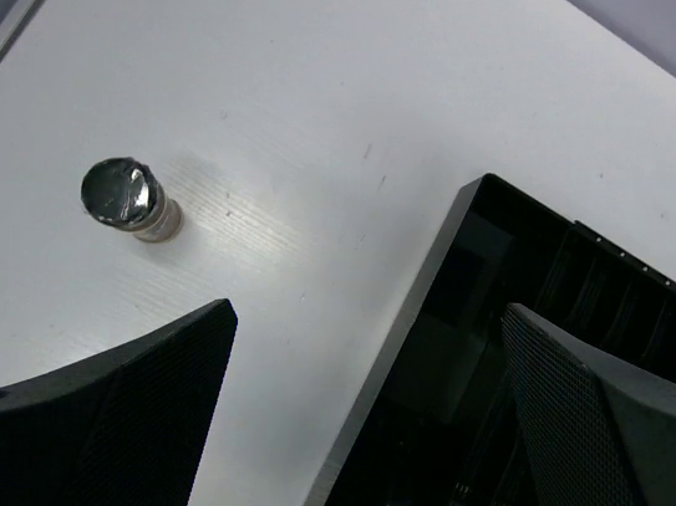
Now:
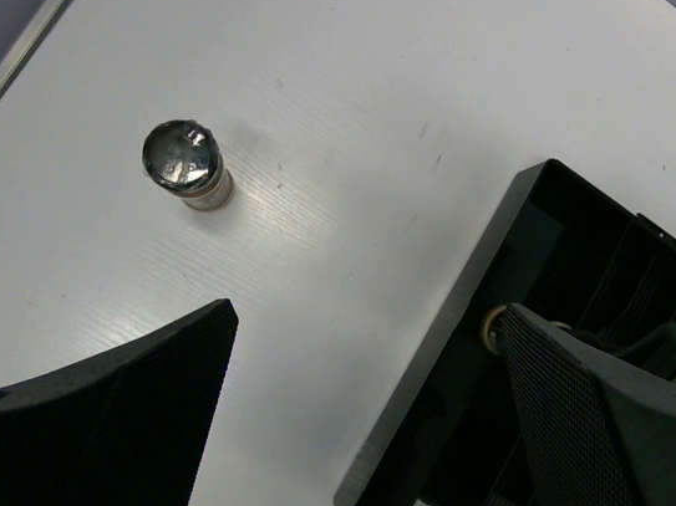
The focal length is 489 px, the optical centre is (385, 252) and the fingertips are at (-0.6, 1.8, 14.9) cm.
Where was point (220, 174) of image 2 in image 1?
[162, 207]
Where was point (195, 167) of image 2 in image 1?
[134, 202]
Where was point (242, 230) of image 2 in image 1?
[192, 259]
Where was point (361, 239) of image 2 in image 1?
[312, 260]
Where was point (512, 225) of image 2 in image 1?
[454, 239]
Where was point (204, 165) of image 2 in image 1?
[143, 200]
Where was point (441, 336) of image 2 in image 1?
[392, 350]
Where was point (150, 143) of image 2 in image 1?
[88, 182]
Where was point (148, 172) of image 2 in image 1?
[88, 210]
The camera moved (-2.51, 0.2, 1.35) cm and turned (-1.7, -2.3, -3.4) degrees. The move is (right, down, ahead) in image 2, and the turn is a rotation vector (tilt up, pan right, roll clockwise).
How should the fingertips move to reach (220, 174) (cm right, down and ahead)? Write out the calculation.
Match in image 1: (162, 207)
Lens distortion: small
With the camera's turn undone = (162, 207) rotated by (1.7, 2.3, 3.4) degrees = (188, 181)
Parallax in x = 188 − 220 = -32 px
Pixels from centre = 188 − 385 = -197 px
Depth = (focal length × move right − pixels from centre × move ahead) ÷ parallax = (489 × (-2.51) − (-197) × 1.35) ÷ (-32) = (-1227.39 − (-265.95)) ÷ (-32) = -961.44 ÷ (-32) = 30.0 cm
Right of the camera = (x − centre x) × depth ÷ focal length = (220 − 385) × 30.0 ÷ 489 = -10.1 cm
Down from the camera = (y − centre y) × depth ÷ focal length = (174 − 252) × 30.0 ÷ 489 = -4.8 cm
From the fingertips = (right, down, depth) − fingertips = (-10.1, -4.8, 30.0) − (-0.6, 1.8, 14.9) = (-9.5, -6.6, 15.1) cm
If I closed now, would that point be between the fingertips? no
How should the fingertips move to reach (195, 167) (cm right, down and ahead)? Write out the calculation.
Match in image 1: (134, 202)
Lens distortion: small
With the camera's turn undone = (134, 202) rotated by (1.7, 2.3, 3.4) degrees = (161, 174)
Parallax in x = 161 − 195 = -34 px
Pixels from centre = 161 − 385 = -224 px
Depth = (focal length × move right − pixels from centre × move ahead) ÷ parallax = (489 × (-2.51) − (-224) × 1.35) ÷ (-34) = (-1227.39 − (-302.4)) ÷ (-34) = -924.99 ÷ (-34) = 27.2 cm
Right of the camera = (x − centre x) × depth ÷ focal length = (195 − 385) × 27.2 ÷ 489 = -10.6 cm
Down from the camera = (y − centre y) × depth ÷ focal length = (167 − 252) × 27.2 ÷ 489 = -4.7 cm
From the fingertips = (right, down, depth) − fingertips = (-10.6, -4.7, 27.2) − (-0.6, 1.8, 14.9) = (-10.0, -6.5, 12.3) cm
If I closed now, would that point be between the fingertips? no
